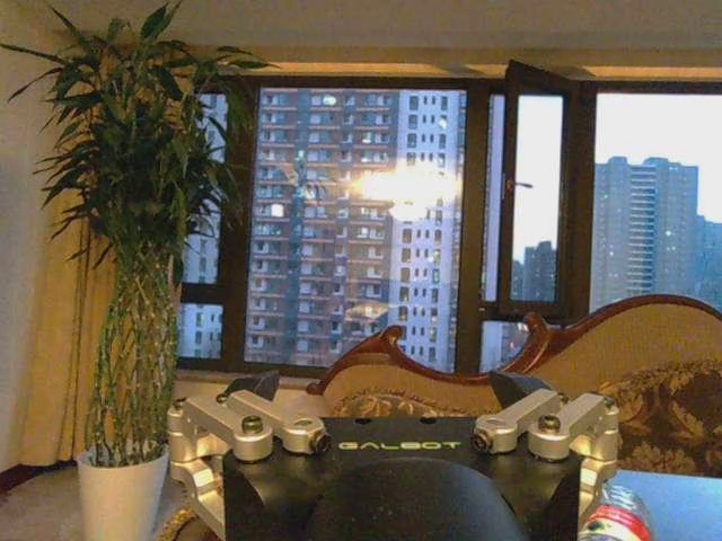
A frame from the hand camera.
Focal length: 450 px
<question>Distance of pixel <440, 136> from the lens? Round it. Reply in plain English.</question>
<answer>Pixel <440, 136> is at a depth of 235 centimetres.</answer>
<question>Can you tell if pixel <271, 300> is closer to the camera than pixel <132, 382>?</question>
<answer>No</answer>
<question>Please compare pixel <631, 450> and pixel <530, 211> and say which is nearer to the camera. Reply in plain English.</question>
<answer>Comparing pixel <631, 450> with pixel <530, 211>, the nearer to the camera is pixel <631, 450>.</answer>
